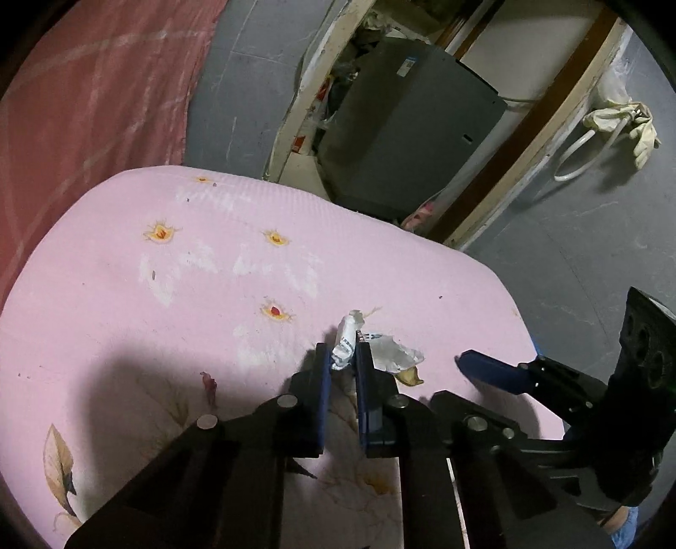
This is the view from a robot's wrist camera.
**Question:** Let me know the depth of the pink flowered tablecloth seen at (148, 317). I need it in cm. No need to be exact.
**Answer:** ~9 centimetres

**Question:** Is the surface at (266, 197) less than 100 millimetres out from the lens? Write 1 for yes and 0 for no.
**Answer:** 0

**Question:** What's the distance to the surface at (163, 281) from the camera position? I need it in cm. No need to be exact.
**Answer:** ~10 centimetres

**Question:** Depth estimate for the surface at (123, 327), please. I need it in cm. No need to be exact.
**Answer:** ~8 centimetres

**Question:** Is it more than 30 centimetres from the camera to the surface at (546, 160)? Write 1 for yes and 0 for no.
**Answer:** 1

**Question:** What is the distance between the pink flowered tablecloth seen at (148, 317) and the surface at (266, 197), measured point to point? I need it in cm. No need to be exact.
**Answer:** ~11 centimetres

